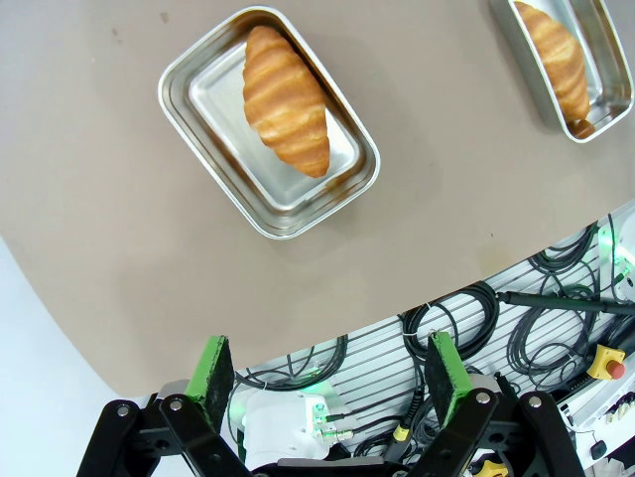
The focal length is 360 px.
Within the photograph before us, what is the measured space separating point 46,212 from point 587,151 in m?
0.673

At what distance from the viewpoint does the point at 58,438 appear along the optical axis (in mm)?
498

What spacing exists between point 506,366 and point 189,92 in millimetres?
738

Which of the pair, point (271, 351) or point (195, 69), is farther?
point (271, 351)

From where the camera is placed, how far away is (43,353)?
20.21 inches

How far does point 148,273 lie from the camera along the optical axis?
0.395 metres

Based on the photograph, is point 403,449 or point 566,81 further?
point 403,449

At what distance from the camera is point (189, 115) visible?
0.318 metres

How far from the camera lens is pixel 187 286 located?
0.402 metres

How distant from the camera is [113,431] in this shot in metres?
0.078

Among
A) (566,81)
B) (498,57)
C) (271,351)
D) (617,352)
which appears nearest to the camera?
(566,81)

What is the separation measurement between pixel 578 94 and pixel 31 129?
61.3 centimetres

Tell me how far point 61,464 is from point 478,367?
0.873 meters

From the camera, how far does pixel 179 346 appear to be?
439 mm

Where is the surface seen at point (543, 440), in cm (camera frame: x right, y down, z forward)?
(5.8, 5.1, 7.0)

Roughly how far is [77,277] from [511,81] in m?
0.565

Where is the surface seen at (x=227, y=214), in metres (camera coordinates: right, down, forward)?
(-0.094, -0.031, 0.366)

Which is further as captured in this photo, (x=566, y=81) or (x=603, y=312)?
(x=603, y=312)

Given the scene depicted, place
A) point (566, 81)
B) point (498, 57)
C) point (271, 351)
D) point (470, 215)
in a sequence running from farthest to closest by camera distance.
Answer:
point (271, 351) → point (470, 215) → point (498, 57) → point (566, 81)

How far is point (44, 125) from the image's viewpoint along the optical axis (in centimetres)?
31.5

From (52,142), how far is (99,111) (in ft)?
0.265

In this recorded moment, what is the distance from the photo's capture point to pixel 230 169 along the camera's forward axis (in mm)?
342

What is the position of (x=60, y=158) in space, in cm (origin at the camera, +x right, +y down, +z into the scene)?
(-29.9, -9.9, 33.3)
